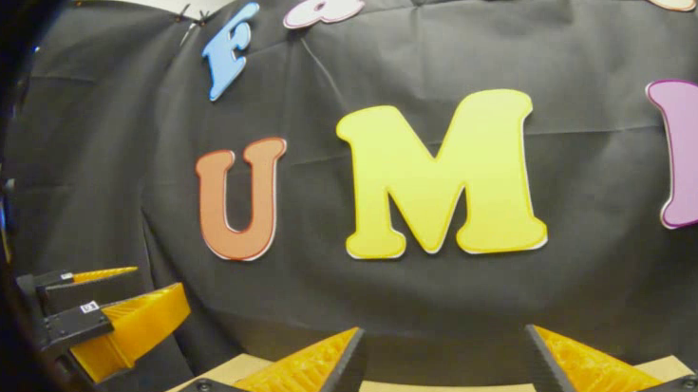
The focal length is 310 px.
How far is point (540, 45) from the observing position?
0.452 m

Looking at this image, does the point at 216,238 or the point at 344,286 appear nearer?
the point at 344,286

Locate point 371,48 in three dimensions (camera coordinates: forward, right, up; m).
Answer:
(0.592, 0.026, 0.359)

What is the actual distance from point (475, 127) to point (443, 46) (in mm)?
223

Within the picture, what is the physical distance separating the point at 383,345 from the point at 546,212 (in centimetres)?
44.3

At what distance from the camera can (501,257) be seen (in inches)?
18.31

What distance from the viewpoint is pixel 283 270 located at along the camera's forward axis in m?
0.662

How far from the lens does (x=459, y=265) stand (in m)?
0.499

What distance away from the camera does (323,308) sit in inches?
23.98

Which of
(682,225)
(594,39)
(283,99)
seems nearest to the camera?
(682,225)

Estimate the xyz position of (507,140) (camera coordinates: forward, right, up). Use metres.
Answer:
(0.463, 0.266, 0.114)

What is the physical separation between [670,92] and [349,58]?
0.658 m

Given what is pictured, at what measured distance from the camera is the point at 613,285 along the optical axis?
0.365m

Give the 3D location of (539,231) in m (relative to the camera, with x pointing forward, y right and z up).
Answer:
(0.433, 0.316, -0.067)

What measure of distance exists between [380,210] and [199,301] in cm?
66.6

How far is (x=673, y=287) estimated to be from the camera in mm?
297

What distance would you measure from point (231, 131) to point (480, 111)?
62.9cm

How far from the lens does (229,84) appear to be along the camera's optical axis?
79.3cm

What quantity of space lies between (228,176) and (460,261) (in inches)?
24.14

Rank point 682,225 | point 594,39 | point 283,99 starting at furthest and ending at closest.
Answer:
point 283,99, point 594,39, point 682,225

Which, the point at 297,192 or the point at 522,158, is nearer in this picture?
the point at 522,158

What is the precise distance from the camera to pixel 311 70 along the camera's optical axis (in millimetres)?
659
